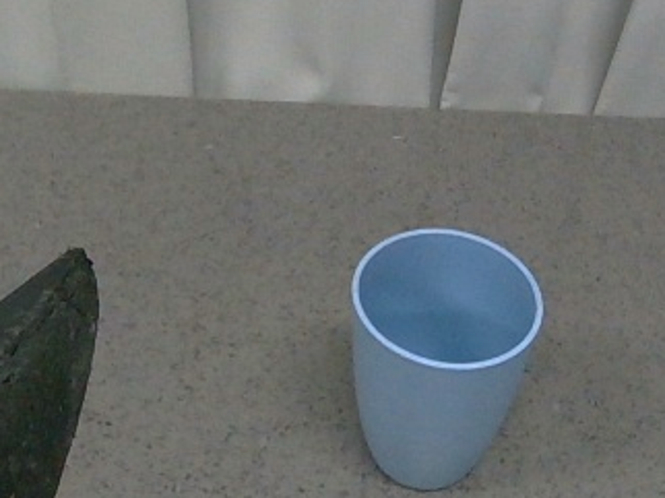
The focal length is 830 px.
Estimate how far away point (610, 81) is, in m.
0.650
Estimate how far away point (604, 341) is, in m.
0.464
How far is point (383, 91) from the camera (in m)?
0.661
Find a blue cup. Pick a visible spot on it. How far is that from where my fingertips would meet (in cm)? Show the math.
Where the fingertips would meet: at (442, 280), depth ≈ 10.2 cm
Blue cup: at (449, 304), depth ≈ 39.2 cm
Ahead = object depth - fingertip depth = 39.2 - 10.2 = 29.0 cm
Right of the fingertips ≈ 3.3 cm
Down from the fingertips ≈ 6.4 cm
Straight-line distance = √(ahead² + right² + down²) = √(29.0² + 3.3² + 6.4²) = 29.9 cm
